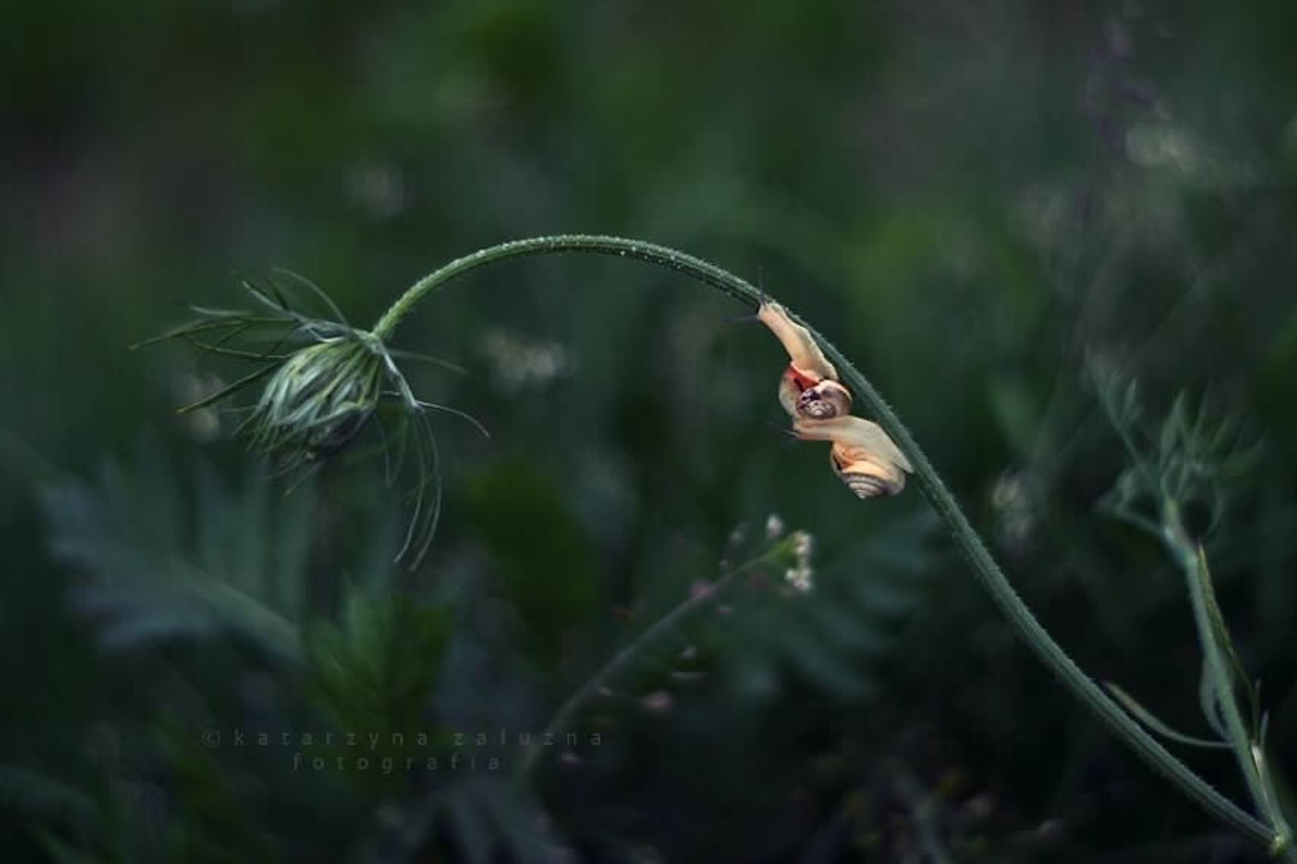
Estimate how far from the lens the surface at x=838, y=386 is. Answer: approximately 31.9 cm
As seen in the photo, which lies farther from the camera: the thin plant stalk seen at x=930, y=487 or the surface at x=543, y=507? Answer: the surface at x=543, y=507
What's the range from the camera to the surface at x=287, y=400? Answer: approximately 32.2 cm
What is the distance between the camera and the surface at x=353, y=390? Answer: approximately 32.3 cm
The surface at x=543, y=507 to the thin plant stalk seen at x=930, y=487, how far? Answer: approximately 11.4 cm
